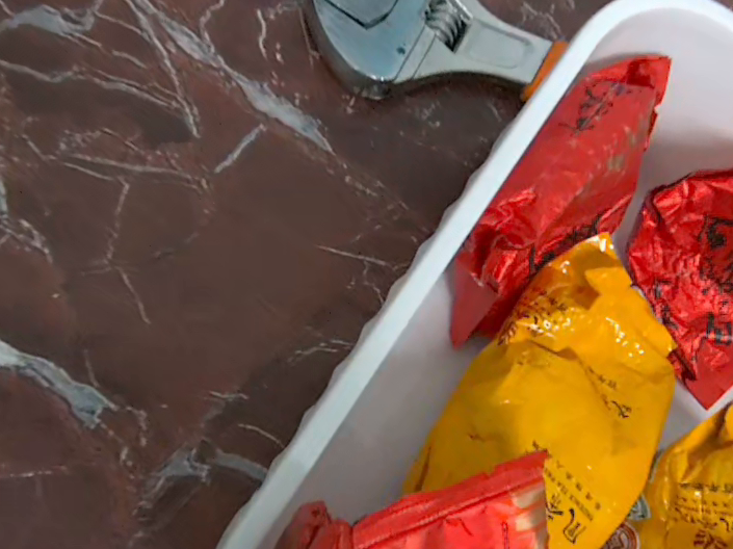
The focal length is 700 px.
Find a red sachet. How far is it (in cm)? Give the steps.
Location: (567, 194)
Edges: (470, 336), (663, 57)
Size in the image = sqrt((663 - 470)^2 + (336 - 57)^2) = 339 px
Real size: about 10.0 cm
Distance from the camera = focal length * real size / size in the image = 700 * 10.0 / 339 = 20.6 cm
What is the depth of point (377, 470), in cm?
21.7
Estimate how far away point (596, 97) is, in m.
0.204
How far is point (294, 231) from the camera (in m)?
0.221
